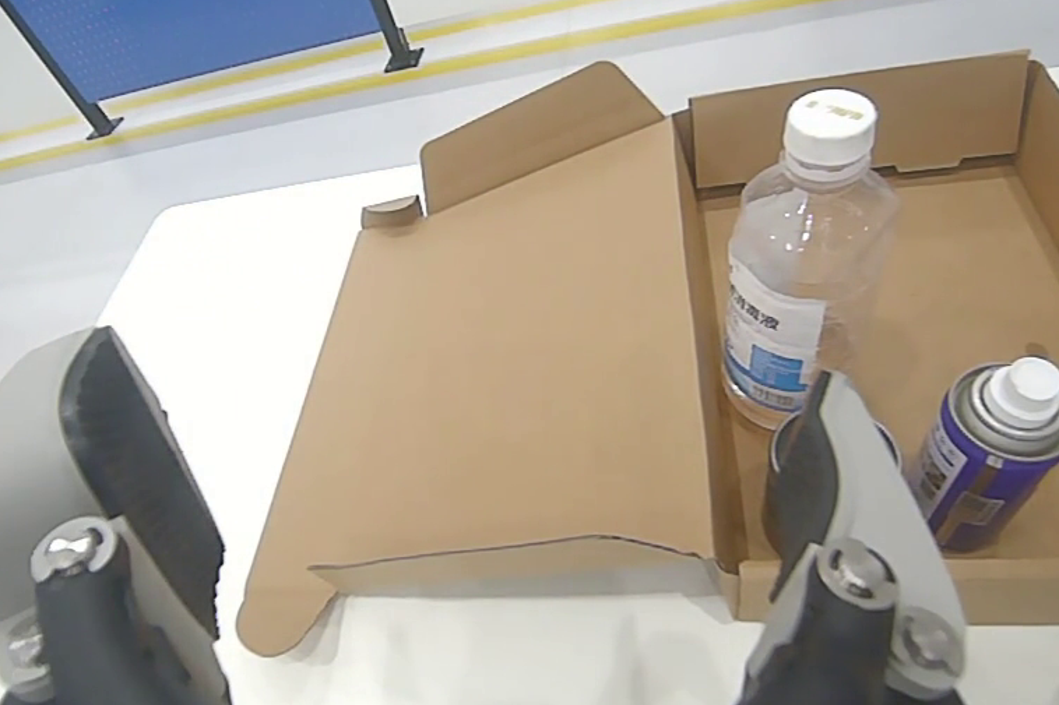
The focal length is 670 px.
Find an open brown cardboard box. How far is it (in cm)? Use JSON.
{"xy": [1026, 573], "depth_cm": 23.5}
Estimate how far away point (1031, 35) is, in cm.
164.6
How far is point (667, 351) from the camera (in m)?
0.34
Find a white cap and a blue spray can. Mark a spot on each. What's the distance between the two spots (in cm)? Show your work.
White cap: at (830, 130), depth ~ 23.3 cm
Blue spray can: at (989, 448), depth ~ 23.6 cm
Gap across the image ~ 12.9 cm
Depth gap = 23.6 - 23.3 = 0.3 cm
Distance = sqrt(gap across the image**2 + depth gap**2) = sqrt(12.9**2 + 0.3**2) = 12.9 cm
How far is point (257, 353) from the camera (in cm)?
51.6
